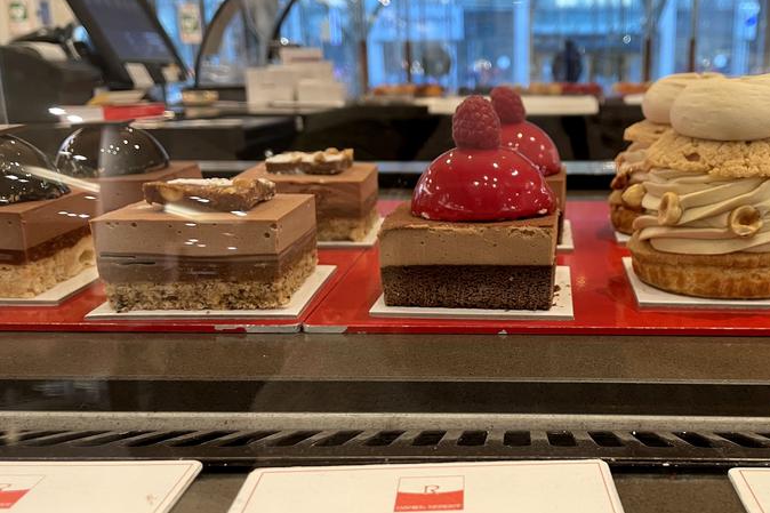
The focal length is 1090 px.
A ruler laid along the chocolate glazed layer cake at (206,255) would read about 72 millimeters.
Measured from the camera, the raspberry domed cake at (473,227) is 360 millimeters away.
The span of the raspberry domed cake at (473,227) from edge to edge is 54 millimeters.
